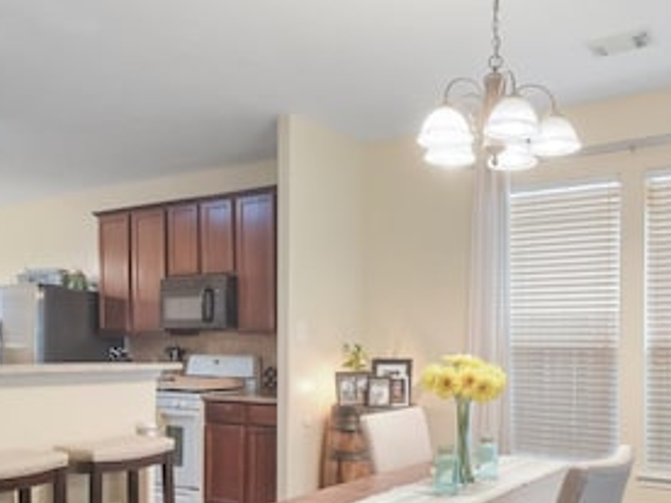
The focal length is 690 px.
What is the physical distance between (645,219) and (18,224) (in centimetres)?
645

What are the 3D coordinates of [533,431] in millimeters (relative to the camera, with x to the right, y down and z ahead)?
(1259, 1139, 4110)

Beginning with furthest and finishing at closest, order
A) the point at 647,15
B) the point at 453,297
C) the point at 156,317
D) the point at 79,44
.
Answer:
the point at 156,317
the point at 453,297
the point at 79,44
the point at 647,15

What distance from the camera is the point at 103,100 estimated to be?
459 cm

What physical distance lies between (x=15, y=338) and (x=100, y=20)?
146 inches

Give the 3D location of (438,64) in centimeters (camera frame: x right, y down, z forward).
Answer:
(57, -96, 372)

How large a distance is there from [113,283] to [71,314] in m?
0.44

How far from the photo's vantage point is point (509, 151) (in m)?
2.42

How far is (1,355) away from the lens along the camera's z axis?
630cm

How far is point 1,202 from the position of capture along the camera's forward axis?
308 inches

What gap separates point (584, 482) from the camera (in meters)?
1.52

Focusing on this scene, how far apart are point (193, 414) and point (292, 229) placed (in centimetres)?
163

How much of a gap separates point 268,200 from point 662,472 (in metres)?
3.30

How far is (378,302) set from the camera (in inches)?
193

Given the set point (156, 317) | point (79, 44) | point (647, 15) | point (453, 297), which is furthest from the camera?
point (156, 317)

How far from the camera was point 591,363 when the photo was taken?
12.9 feet

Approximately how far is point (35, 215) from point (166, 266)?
2.43 m

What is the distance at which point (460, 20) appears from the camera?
3.22 meters

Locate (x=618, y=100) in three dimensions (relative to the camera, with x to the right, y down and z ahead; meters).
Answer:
(1.68, -0.88, 4.00)

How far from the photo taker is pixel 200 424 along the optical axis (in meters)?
5.04

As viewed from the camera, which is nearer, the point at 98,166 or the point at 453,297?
the point at 453,297

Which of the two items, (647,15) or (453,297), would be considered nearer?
(647,15)
